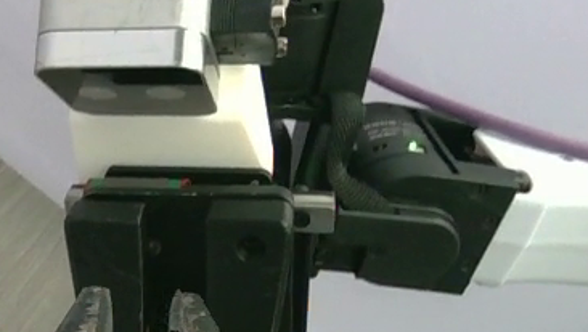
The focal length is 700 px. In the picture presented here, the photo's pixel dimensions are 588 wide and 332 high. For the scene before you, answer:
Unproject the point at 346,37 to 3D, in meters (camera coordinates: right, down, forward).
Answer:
(0.017, -0.045, 0.260)

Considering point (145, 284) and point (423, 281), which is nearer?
point (145, 284)

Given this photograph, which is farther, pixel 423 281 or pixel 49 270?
pixel 49 270

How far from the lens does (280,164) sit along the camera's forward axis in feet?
0.912

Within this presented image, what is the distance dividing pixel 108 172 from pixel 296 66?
3.37 inches

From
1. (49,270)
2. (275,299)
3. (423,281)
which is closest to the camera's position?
(275,299)

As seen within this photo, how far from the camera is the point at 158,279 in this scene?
197 mm

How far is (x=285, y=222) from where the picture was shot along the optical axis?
184mm

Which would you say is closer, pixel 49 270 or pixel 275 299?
pixel 275 299

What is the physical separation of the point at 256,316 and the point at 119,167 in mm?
59

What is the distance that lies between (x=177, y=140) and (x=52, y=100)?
0.512m

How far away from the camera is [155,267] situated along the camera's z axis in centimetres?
19.6

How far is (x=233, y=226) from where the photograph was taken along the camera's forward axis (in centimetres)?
18.3

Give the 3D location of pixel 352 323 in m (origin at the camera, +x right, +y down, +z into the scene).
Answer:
(0.059, 0.166, 0.745)

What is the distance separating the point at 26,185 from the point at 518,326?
0.512m

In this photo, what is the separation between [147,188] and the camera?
19.3 centimetres

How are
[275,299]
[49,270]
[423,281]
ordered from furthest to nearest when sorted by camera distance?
1. [49,270]
2. [423,281]
3. [275,299]

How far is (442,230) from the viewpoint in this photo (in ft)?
0.902

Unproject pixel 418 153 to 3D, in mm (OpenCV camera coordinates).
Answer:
(47, -4, 288)

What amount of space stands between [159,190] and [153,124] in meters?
0.019

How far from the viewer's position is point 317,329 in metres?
0.751

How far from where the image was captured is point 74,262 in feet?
0.609

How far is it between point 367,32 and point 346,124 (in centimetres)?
3.4
